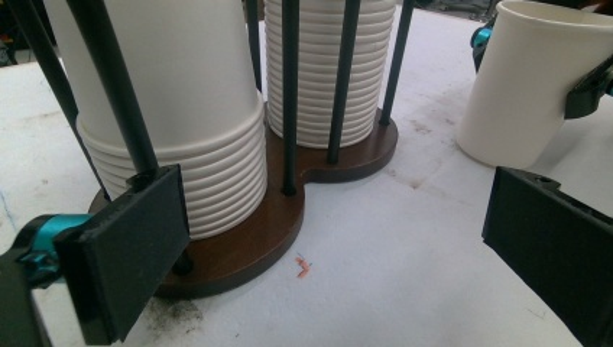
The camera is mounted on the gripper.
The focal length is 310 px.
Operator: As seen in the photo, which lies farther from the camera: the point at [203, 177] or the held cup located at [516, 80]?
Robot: held cup located at [516, 80]
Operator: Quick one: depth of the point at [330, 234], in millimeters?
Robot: 161
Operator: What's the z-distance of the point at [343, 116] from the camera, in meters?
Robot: 0.172
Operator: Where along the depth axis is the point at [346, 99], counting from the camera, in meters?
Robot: 0.164
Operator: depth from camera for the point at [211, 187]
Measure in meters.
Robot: 0.127
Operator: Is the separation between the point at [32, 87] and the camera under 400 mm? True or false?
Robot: True.
